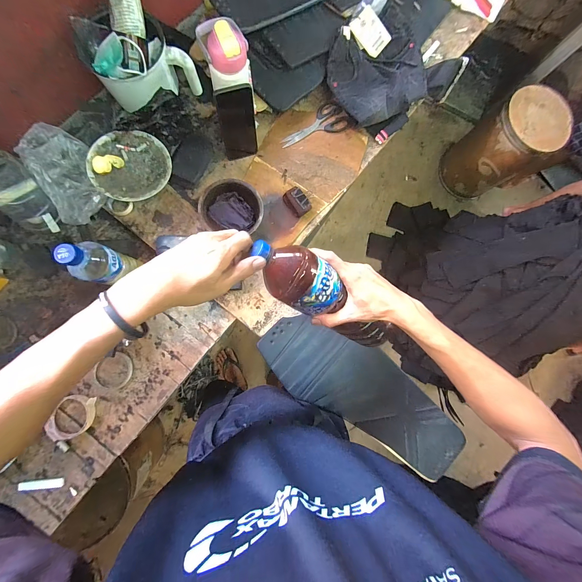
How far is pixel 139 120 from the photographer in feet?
1.879

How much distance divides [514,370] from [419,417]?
1.066 metres

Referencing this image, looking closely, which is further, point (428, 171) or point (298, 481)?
point (428, 171)

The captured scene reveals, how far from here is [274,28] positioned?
57.8cm

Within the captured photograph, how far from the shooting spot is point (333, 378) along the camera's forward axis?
608 millimetres

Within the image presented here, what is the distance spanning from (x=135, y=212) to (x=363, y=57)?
0.695 m

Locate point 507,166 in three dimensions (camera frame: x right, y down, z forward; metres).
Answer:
(1.122, -0.645, 1.359)

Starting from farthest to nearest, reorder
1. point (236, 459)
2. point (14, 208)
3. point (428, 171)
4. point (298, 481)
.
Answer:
point (428, 171), point (14, 208), point (236, 459), point (298, 481)

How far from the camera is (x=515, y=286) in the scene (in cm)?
112.3

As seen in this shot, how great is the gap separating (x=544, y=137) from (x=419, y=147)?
59.7 cm

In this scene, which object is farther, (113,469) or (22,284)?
(113,469)

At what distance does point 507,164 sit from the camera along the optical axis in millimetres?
1339

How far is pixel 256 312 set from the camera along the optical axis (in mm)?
611

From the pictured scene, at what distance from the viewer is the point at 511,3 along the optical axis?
167.0 cm

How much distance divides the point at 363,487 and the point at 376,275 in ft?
0.889

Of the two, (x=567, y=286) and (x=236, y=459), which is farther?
(x=567, y=286)

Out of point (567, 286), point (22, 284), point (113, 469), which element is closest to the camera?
point (22, 284)

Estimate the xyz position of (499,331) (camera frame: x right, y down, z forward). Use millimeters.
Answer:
(985, 191, 1233)

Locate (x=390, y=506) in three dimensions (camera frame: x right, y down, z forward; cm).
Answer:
(10.4, 22.4, 27.3)

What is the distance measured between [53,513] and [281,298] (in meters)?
0.669

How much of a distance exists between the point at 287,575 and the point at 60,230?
28.34 inches

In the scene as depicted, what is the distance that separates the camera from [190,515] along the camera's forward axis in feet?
0.984
